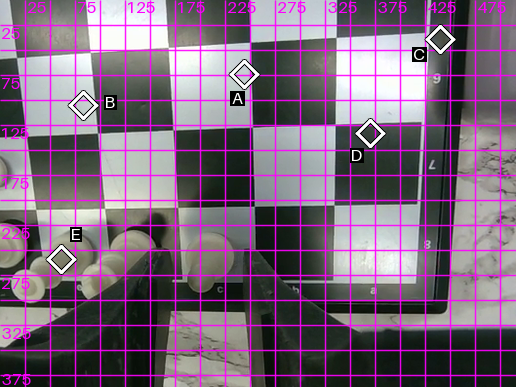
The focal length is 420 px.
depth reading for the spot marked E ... 0.162 meters.
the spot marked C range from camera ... 0.158 meters.
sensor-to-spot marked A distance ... 0.162 meters.
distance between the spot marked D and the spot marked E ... 0.130 meters.
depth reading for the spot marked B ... 0.166 meters.
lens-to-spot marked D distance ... 0.165 meters.
